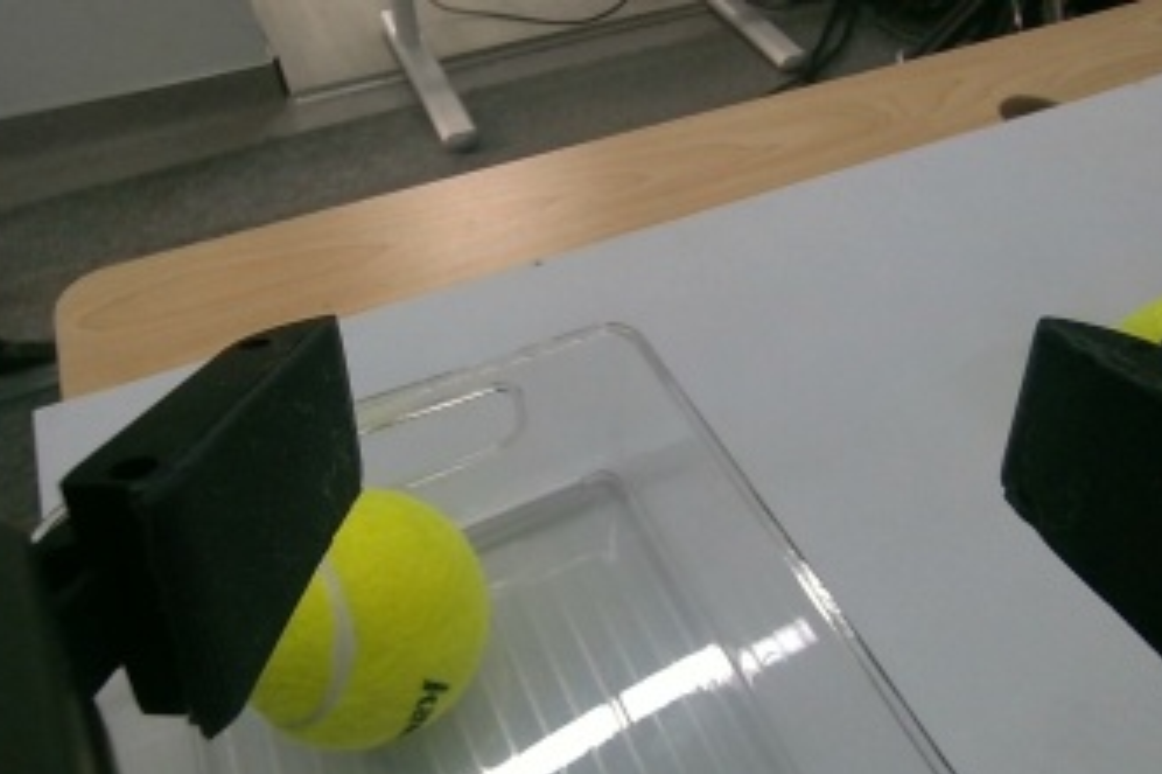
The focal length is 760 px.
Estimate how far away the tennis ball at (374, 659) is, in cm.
17.8
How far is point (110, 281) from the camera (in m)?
0.35
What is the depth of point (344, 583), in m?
0.17
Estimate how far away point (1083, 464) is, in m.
0.08
